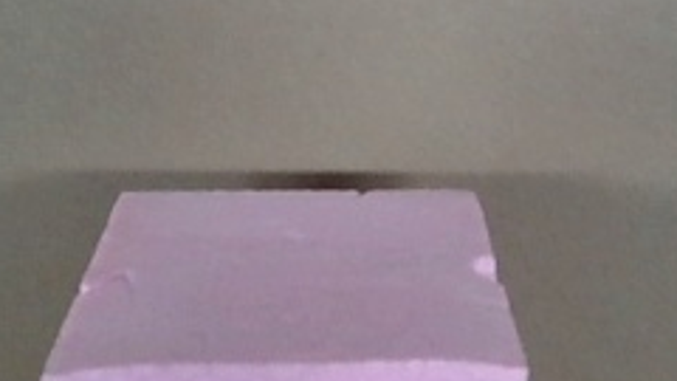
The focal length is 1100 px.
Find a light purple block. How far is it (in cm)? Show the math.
Position in the image: (246, 328)
Endpoints: (62, 330), (511, 325)
Size in the image = sqrt((511 - 62)^2 + (330 - 325)^2) = 449 px
Physical size: about 5.6 cm
Distance = focal length * physical size / size in the image = 1100 * 5.6 / 449 = 13.7 cm
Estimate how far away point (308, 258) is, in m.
0.157
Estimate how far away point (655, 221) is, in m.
0.219
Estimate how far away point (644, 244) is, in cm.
22.0
